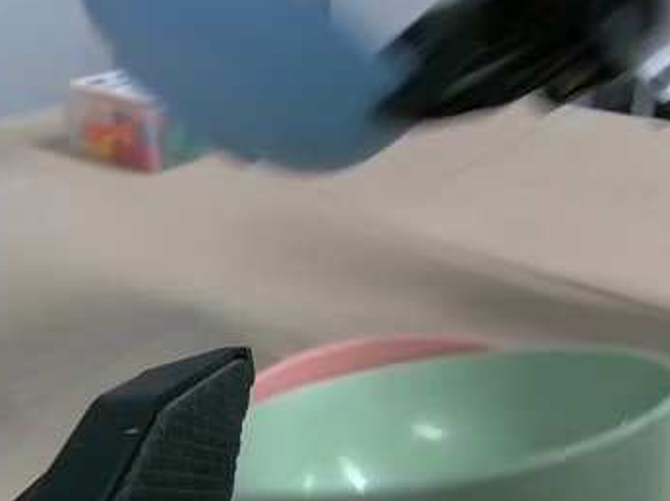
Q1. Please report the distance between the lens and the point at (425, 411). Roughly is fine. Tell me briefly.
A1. The camera is 0.26 m from the point at (425, 411).

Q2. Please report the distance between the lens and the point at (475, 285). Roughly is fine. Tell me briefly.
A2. Around 0.45 m.

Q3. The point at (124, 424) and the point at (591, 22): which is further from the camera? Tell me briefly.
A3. My answer is the point at (591, 22).

